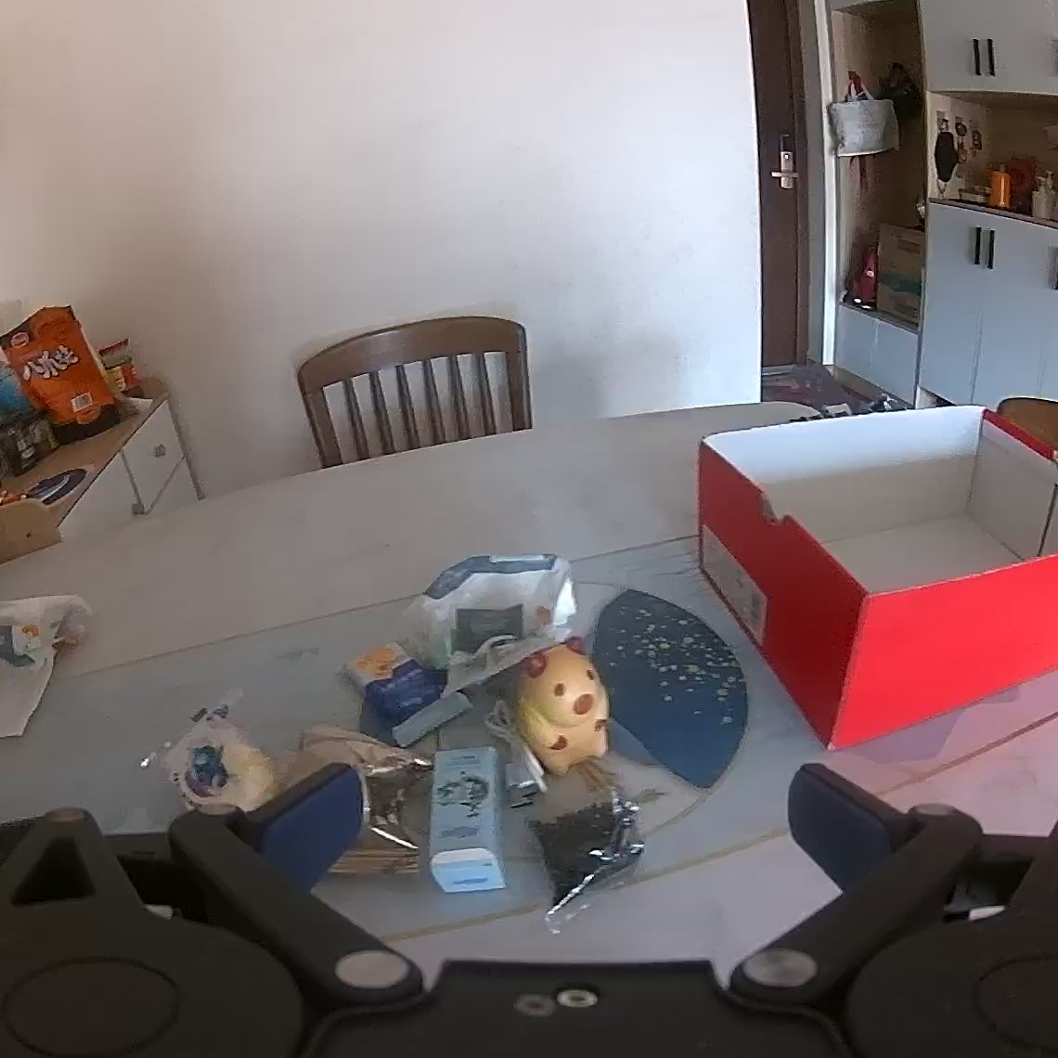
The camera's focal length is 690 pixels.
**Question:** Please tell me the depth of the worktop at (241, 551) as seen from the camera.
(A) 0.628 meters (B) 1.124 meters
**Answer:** (A)

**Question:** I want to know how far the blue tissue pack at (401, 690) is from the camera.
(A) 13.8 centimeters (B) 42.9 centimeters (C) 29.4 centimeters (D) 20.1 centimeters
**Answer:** (B)

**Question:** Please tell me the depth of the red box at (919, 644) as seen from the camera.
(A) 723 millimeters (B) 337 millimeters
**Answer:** (B)

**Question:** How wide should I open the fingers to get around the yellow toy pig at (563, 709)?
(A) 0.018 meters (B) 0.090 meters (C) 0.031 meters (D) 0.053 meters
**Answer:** (D)

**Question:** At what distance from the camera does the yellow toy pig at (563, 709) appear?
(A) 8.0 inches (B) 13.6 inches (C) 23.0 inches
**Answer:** (B)

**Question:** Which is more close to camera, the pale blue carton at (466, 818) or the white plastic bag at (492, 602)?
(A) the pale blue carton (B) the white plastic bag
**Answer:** (A)

